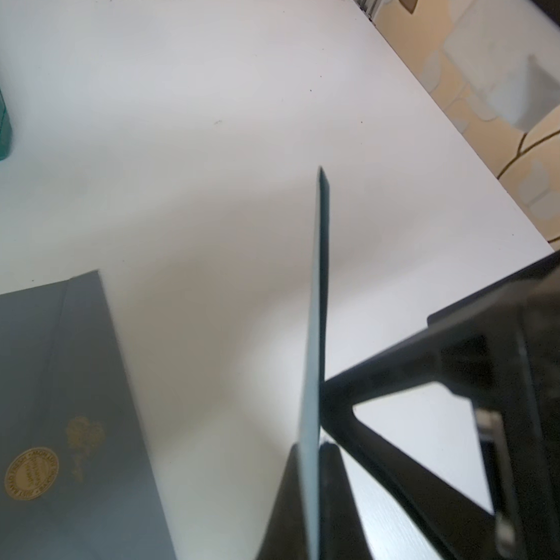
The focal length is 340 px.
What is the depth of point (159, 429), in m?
0.225
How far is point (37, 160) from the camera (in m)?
0.275
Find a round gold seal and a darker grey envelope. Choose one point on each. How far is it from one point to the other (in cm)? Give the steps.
Round gold seal: pixel (32, 471), depth ≈ 19.5 cm
Darker grey envelope: pixel (9, 373), depth ≈ 21.0 cm
Offset in the image plane ≈ 5.6 cm
Depth offset = 21.0 − 19.5 = 1.5 cm
Total distance = √(offset in the image plane² + depth offset²) = √(5.6² + 1.5²) = 5.8 cm
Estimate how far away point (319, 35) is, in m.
0.519
